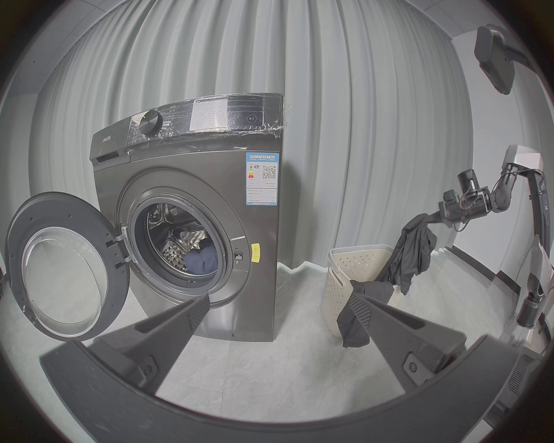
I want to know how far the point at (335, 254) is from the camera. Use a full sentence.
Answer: In this image, the depth of the point at (335, 254) is roughly 64.5 centimetres.
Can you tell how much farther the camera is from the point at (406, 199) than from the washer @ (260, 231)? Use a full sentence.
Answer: Depth-wise, the point at (406, 199) exceeds the washer @ (260, 231) by 54.5 centimetres.
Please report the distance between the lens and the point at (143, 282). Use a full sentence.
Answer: From the lens, the point at (143, 282) is about 40.6 centimetres away.
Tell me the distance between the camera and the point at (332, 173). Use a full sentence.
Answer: The distance from the camera to the point at (332, 173) comes out to 84.8 centimetres.
